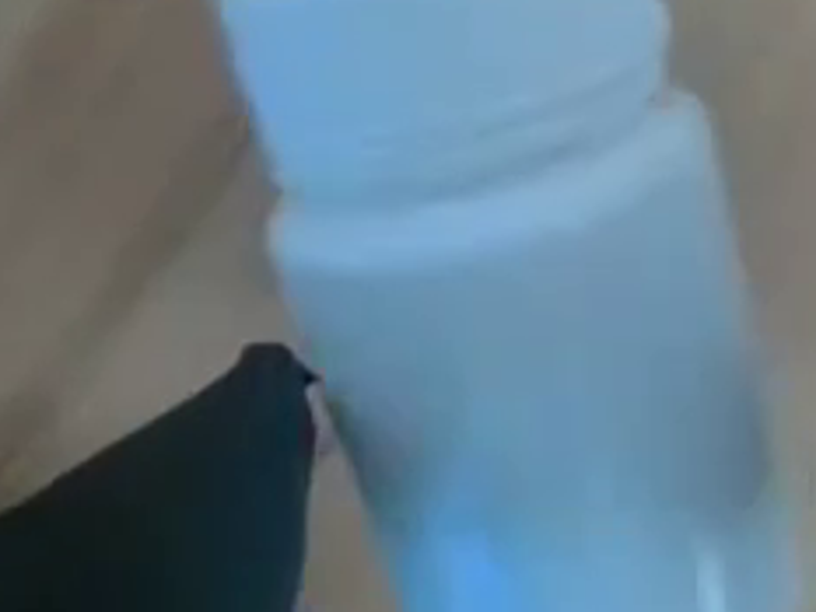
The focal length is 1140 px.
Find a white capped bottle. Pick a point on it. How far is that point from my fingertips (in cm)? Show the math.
Where the fingertips would meet: at (581, 436), depth ~ 10.9 cm
White capped bottle: at (527, 368), depth ~ 8.7 cm
Ahead = object depth - fingertip depth = 8.7 - 10.9 = -2.2 cm
Right of the fingertips ~ -0.6 cm
Down from the fingertips ~ -0.9 cm
Total distance = sqrt(ahead**2 + right**2 + down**2) = sqrt((-2.2)**2 + (-0.6)**2 + (-0.9)**2) = 2.5 cm
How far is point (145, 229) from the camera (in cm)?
11.6
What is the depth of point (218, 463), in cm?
8.6
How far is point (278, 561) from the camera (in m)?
0.10
